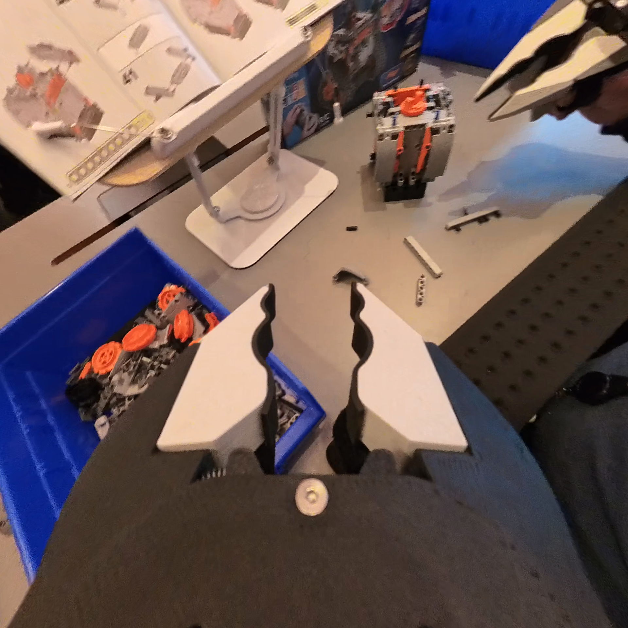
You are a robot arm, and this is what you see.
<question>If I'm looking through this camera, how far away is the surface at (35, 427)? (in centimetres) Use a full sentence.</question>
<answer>From the lens, the surface at (35, 427) is about 25.5 centimetres away.</answer>
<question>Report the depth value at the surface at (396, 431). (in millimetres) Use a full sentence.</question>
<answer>The distance between the lens and the surface at (396, 431) is 64 millimetres.</answer>
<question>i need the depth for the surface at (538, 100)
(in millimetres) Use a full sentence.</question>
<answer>The surface at (538, 100) appears at a camera distance of 259 millimetres.</answer>
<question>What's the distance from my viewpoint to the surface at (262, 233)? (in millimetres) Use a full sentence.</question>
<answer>Relative to the camera, the surface at (262, 233) sits at a depth of 403 millimetres.</answer>
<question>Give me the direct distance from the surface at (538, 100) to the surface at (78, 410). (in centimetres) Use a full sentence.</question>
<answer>The straight-line distance between the surface at (538, 100) and the surface at (78, 410) is 59.3 centimetres.</answer>
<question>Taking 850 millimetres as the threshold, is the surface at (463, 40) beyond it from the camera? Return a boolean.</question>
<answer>False</answer>
